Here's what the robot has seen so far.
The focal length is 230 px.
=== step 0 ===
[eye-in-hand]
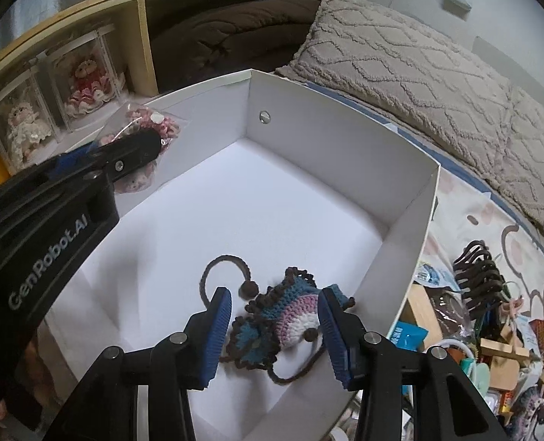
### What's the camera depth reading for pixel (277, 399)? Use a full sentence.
Pixel (277, 399) appears at a camera distance of 15.2 cm.

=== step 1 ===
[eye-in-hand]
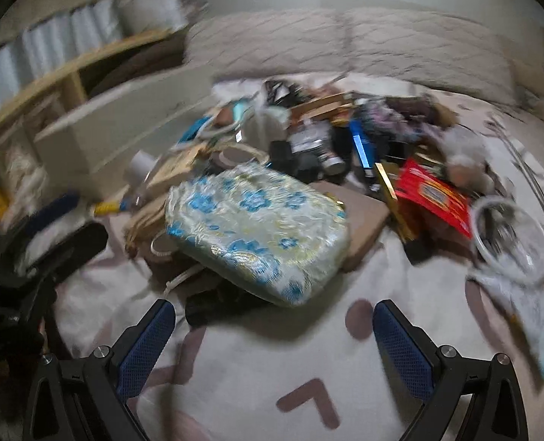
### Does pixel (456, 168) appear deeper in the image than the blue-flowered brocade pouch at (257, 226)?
yes

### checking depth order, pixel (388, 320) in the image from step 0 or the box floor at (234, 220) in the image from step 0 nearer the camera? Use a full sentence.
Measured from the camera, the closer of pixel (388, 320) in the image from step 0 and the box floor at (234, 220) in the image from step 0 is pixel (388, 320) in the image from step 0.

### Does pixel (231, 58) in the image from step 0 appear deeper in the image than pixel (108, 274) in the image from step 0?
yes

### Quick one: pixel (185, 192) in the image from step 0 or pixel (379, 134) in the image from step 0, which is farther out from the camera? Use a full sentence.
Of pixel (379, 134) in the image from step 0 and pixel (185, 192) in the image from step 0, the more distant from the viewpoint is pixel (185, 192) in the image from step 0.

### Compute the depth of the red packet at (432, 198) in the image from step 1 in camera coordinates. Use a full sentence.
The depth of the red packet at (432, 198) in the image from step 1 is 12.9 cm.

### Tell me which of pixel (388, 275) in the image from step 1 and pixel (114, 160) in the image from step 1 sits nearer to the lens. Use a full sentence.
Comparing pixel (388, 275) in the image from step 1 with pixel (114, 160) in the image from step 1, the nearer to the camera is pixel (388, 275) in the image from step 1.

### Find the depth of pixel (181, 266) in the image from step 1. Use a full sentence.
Seen from the camera, pixel (181, 266) in the image from step 1 lies at a depth of 13.5 cm.

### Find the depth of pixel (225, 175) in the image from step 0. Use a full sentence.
Relative to the camera, pixel (225, 175) in the image from step 0 sits at a depth of 29.6 cm.

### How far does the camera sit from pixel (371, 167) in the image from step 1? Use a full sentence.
Seen from the camera, pixel (371, 167) in the image from step 1 lies at a depth of 18.4 cm.

